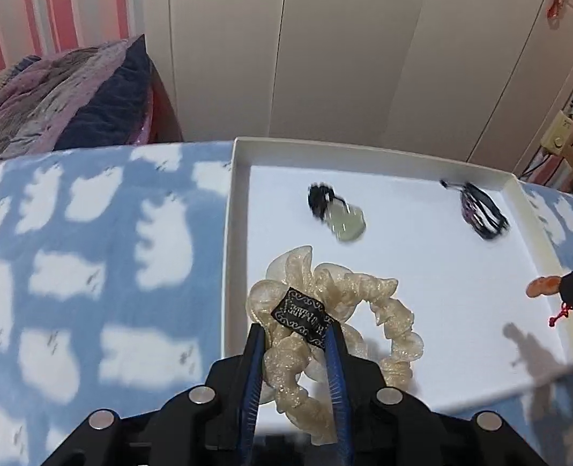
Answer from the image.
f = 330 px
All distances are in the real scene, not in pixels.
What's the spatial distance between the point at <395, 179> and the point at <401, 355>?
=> 25.2 centimeters
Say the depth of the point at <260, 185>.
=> 30.6 centimeters
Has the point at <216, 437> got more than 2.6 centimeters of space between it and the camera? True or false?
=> True
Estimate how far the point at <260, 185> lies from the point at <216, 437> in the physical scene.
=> 25.9 centimeters
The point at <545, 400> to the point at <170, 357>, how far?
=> 32.5 centimeters
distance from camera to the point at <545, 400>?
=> 20.4 centimeters
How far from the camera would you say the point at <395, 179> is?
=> 33.7 centimeters
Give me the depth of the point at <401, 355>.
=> 11.9 centimeters
